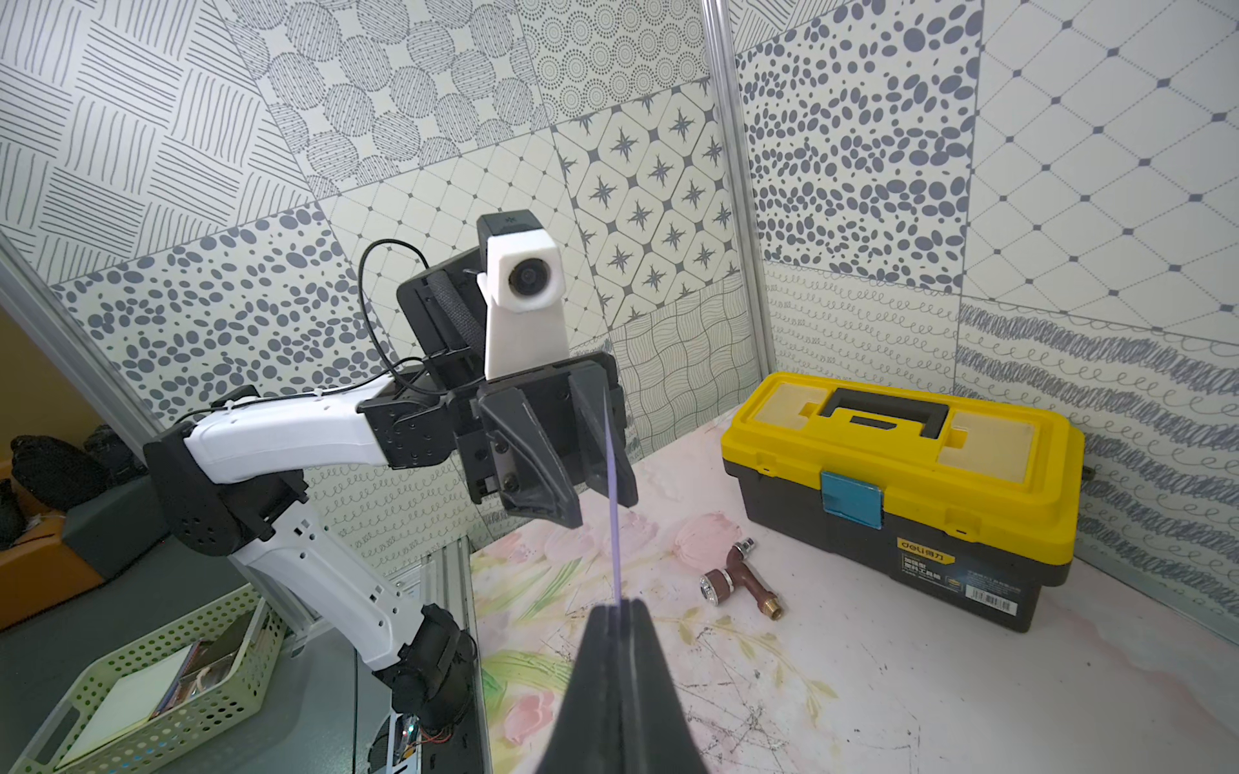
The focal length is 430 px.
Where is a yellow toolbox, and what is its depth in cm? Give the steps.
Position in the image: (898, 469)
Edge pixels: (869, 567), (941, 395)
Span in pixels = sqrt((941 - 869)^2 + (567 - 395)^2) = 186 px
Physical span ≈ 22.2 cm
Distance = focal length * physical span / span in pixels = 430 * 22.2 / 186 = 51.3 cm
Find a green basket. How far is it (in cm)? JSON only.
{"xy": [133, 691], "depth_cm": 70.3}
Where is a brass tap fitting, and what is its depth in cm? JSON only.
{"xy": [737, 585], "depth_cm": 60.0}
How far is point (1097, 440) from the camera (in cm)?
48.4
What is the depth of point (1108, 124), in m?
0.39
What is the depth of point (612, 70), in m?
0.71
